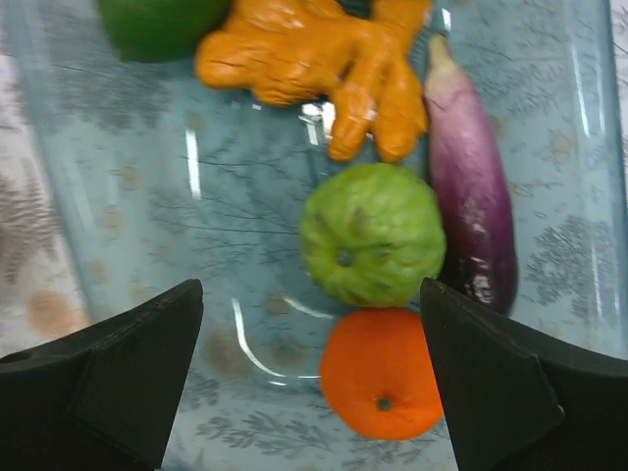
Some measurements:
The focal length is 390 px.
Operator: After a horizontal flip of the picture, would the green fruit at column 371, row 233 sit further to the right or left than the eggplant?
Robot: right
Operator: Where would the eggplant land, top or bottom, once the image is given a quarter-turn counterclockwise?
Robot: top
